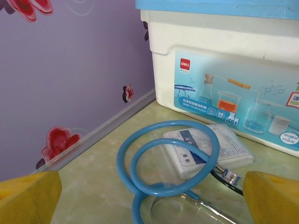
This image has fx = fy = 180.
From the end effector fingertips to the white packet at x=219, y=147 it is 5.6 inches.
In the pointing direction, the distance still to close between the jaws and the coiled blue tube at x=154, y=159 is 4.3 inches.
